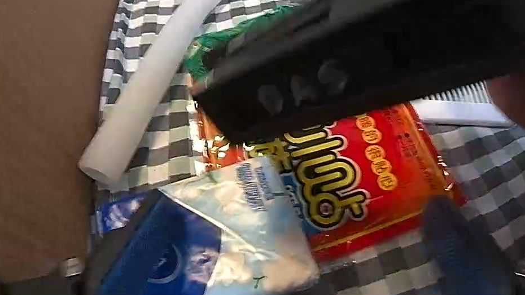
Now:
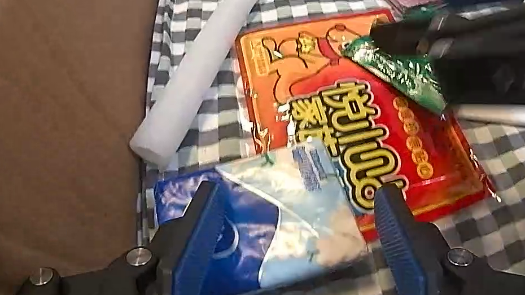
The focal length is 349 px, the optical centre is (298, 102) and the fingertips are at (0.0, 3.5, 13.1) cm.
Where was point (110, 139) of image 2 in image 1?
[59, 160]
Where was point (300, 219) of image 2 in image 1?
[243, 242]
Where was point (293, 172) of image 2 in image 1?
[237, 191]
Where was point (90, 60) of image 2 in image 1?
[39, 79]
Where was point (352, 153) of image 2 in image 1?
[306, 167]
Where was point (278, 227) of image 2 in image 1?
[221, 251]
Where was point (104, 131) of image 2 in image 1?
[52, 152]
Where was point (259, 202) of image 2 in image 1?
[202, 224]
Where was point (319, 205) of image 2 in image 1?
[264, 227]
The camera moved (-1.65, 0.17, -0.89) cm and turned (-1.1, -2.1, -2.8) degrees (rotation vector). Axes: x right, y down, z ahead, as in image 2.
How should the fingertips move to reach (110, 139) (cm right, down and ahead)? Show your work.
Same point in image 1: (59, 160)
Lens distortion: too large to triangulate
Depth ≈ 12.5 cm
Right of the camera ≈ -7.5 cm
Down from the camera ≈ 1.5 cm
From the fingertips = (right, down, depth) − fingertips = (-7.5, 1.5, 12.5) − (0.0, 3.5, 13.1) = (-7.5, -2.0, -0.6) cm
Between the fingers? no
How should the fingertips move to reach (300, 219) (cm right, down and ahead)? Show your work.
Same point in image 1: (243, 242)
Lens distortion: too large to triangulate
Depth ≈ 11.5 cm
Right of the camera = (x − centre x) × depth / focal length = (300 − 298) × 11.5 / 349 = 0.1 cm
Down from the camera = (y − centre y) × depth / focal length = (219 − 102) × 11.5 / 349 = 3.9 cm
From the fingertips = (right, down, depth) − fingertips = (0.1, 3.9, 11.5) − (0.0, 3.5, 13.1) = (0.1, 0.4, -1.6) cm
Between the fingers? yes
